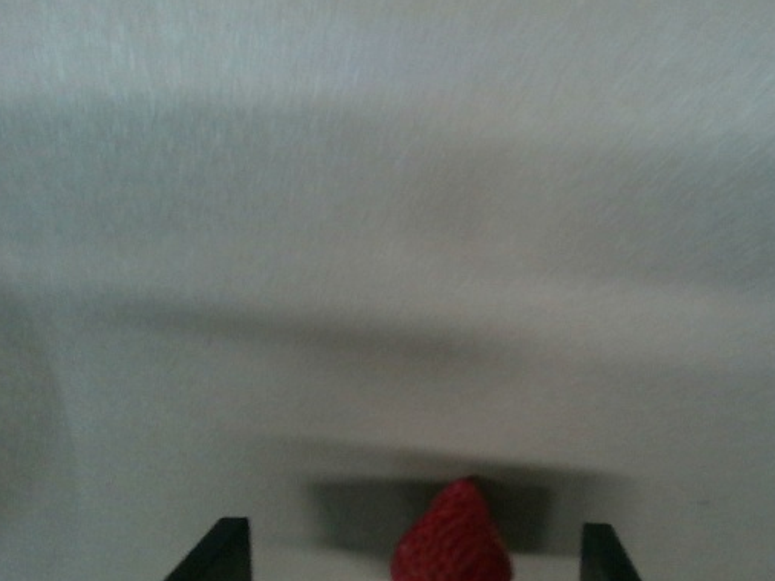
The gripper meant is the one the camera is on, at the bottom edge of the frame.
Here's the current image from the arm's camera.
The arm's lateral step to align the jaws with the red strawberry located at (451, 564) is 1 cm to the right.
